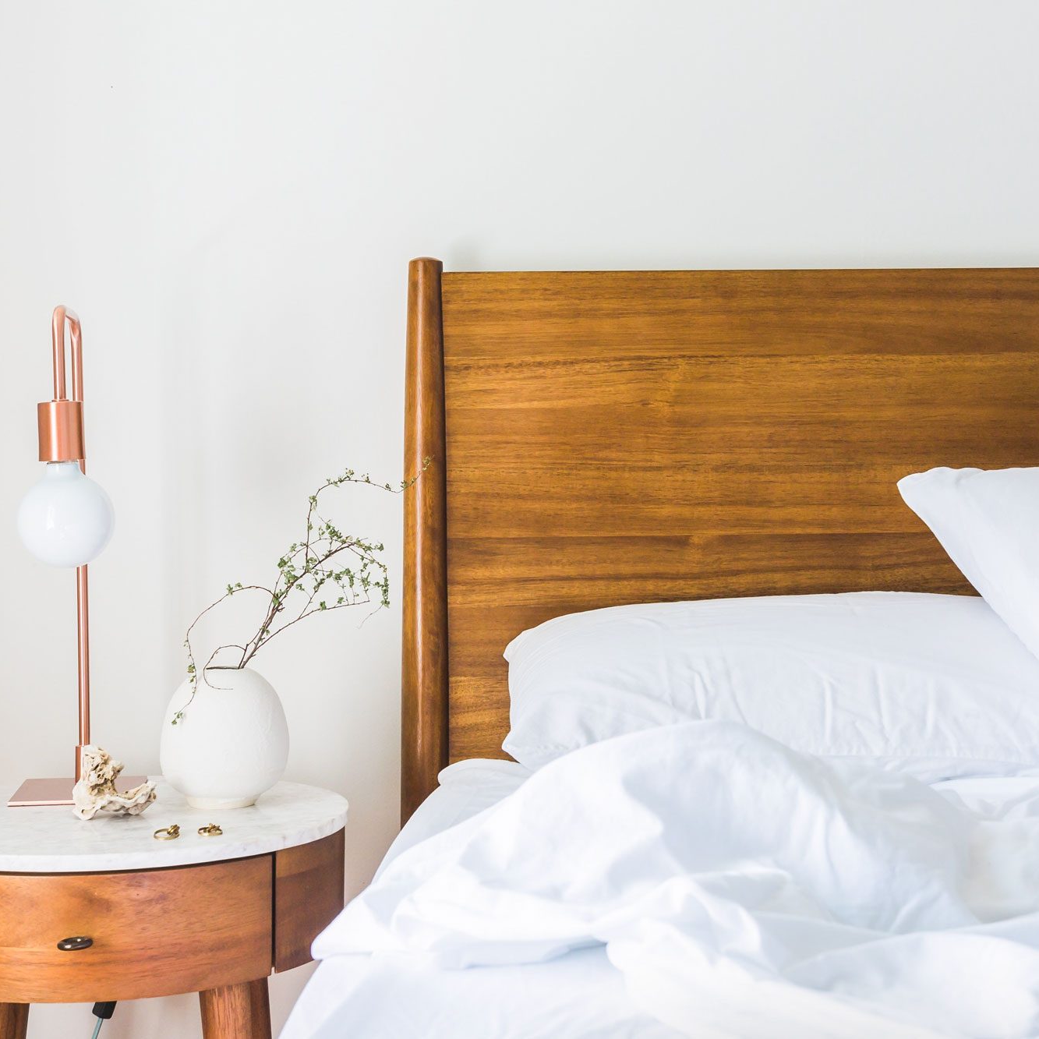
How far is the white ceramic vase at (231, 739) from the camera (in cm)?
130.4
